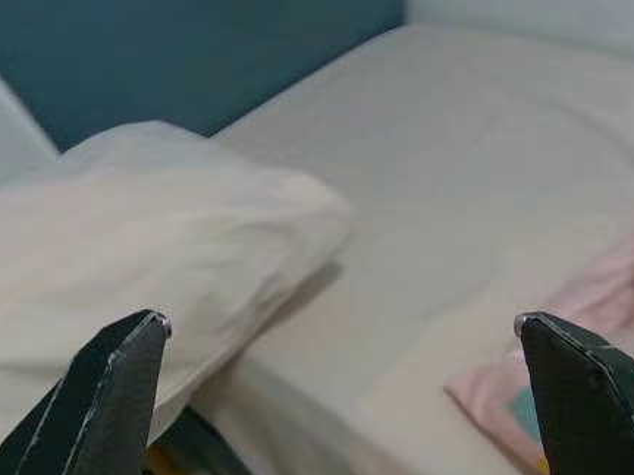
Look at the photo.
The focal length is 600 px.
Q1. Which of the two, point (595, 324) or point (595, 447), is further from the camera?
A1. Point (595, 324) is farther.

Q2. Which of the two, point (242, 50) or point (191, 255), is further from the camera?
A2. Point (242, 50) is farther.

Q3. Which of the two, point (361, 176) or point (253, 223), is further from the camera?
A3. Point (361, 176) is farther.

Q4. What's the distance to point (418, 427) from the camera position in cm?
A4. Its depth is about 49.7 cm.

